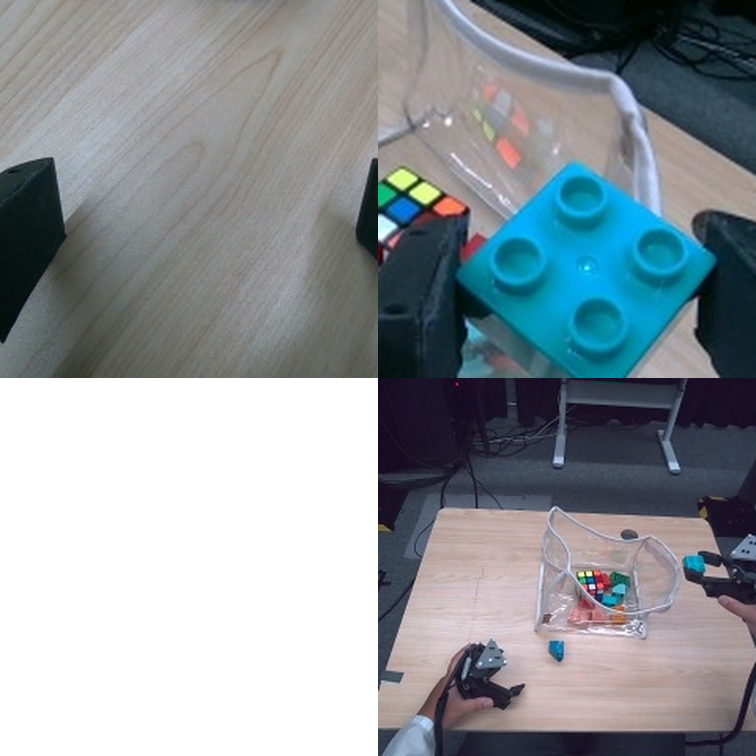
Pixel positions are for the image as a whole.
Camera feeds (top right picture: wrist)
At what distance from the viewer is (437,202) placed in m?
0.34

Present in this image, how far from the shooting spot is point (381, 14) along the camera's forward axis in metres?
0.40

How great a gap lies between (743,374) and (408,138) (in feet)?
1.35

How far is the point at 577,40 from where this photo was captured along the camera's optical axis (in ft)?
6.12

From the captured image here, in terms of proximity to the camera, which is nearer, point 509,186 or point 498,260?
point 498,260

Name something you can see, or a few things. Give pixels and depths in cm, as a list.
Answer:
- teal four-stud brick (585, 284): 8.9 cm
- colour cube (397, 207): 33.0 cm

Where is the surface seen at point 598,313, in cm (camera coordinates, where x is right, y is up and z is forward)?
(0.5, -1.9, 8.5)

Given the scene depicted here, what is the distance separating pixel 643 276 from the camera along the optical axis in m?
0.09

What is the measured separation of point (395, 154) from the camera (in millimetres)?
445

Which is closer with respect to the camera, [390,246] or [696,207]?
[390,246]

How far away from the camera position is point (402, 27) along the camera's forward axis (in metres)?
0.41

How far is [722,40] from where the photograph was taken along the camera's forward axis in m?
2.08

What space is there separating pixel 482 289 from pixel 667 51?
6.413 feet

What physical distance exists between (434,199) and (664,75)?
1617 millimetres

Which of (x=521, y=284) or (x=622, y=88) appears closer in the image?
(x=521, y=284)

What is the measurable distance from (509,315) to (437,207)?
25.9 centimetres

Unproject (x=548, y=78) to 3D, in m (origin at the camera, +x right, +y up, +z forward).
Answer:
(-0.007, 0.040, 0.210)

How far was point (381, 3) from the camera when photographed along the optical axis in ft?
1.28
